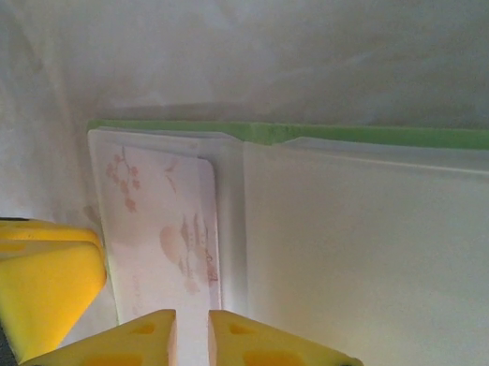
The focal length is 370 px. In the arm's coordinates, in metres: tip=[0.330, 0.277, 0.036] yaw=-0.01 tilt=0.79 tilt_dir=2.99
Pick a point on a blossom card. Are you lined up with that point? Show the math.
Blossom card: pixel (164, 231)
Where the gripper would land, going straight down: (248, 289)
Error right in the image ≈ -0.030 m
Error up in the image ≈ 0.012 m
Image right, in the arm's axes = (cos(yaw), sin(yaw)) = (cos(-0.01), sin(-0.01)) = (1.000, -0.010)
Image up, in the arm's axes = (-sin(yaw), cos(yaw)) = (0.010, 1.000)
Move = error right × image right + error up × image up = -0.030 × (1.000, -0.010) + 0.012 × (0.010, 1.000) = (-0.030, 0.012) m
Target = tip + move = (0.330, 0.277) + (-0.030, 0.012) = (0.300, 0.289) m
Length of the move = √((-0.030)² + 0.012²) = 0.032 m
Lined up (within 0.02 m)? 0.032 ≥ 0.02, so no
